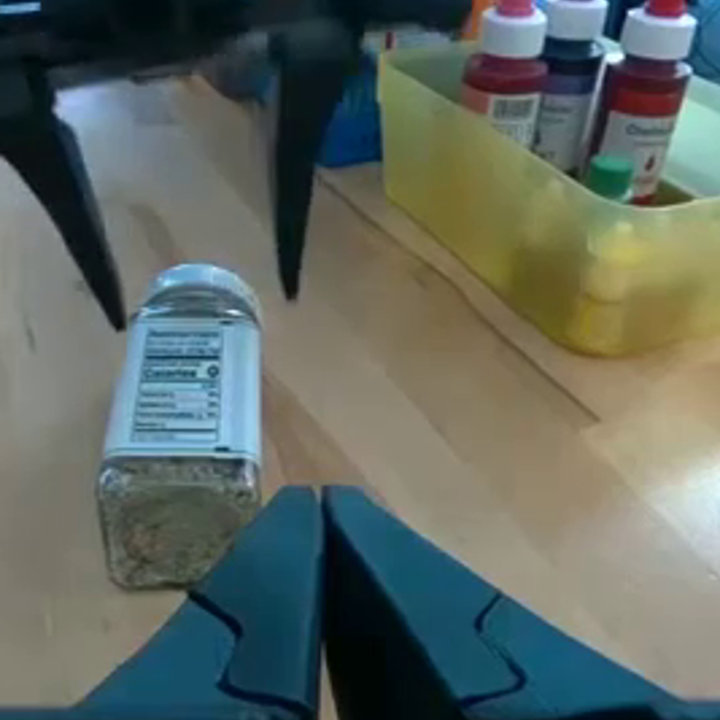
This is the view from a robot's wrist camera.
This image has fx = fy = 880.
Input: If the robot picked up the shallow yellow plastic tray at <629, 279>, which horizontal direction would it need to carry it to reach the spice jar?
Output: left
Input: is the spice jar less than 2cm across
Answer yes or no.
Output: no
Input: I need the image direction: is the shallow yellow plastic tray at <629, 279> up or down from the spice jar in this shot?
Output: up
